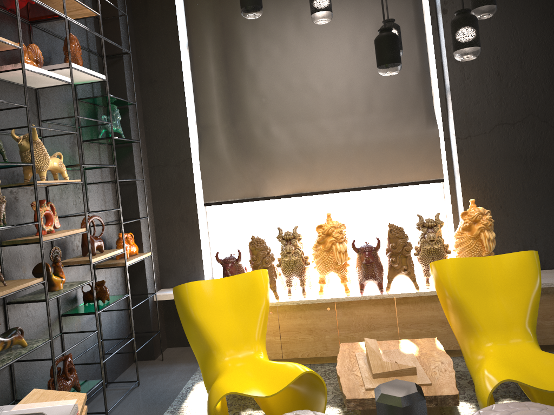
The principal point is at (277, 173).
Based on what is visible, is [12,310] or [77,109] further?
[77,109]

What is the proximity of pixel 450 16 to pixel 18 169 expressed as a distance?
3449 mm

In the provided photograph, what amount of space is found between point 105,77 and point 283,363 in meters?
2.50

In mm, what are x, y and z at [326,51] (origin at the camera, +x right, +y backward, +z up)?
(447, -4317, 1100)

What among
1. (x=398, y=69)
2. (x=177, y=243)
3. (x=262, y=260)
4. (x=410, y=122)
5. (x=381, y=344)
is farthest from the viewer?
(x=398, y=69)

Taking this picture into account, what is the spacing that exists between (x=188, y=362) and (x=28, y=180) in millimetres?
2110

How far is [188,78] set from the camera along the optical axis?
15.3ft

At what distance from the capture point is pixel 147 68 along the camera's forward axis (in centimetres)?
455

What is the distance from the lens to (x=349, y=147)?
4.28m

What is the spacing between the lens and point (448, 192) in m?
4.24

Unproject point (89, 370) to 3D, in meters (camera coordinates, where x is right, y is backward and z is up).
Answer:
(-1.39, -3.55, -1.47)

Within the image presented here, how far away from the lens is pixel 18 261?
9.61 feet

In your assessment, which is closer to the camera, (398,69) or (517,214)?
(517,214)

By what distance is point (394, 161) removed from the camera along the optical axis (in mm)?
4232

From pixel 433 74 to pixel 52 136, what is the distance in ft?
10.5

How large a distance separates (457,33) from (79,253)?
2.96 meters

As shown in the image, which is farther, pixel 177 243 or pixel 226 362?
pixel 177 243

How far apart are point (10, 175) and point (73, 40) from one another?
1.10 m

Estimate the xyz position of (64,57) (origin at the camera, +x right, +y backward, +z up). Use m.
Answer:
(-1.55, -3.48, 0.84)

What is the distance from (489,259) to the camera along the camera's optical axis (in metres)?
2.96

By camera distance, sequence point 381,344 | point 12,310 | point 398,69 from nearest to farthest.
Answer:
point 12,310 → point 381,344 → point 398,69

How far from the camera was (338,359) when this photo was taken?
3028 mm

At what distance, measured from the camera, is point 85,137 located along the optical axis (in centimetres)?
385
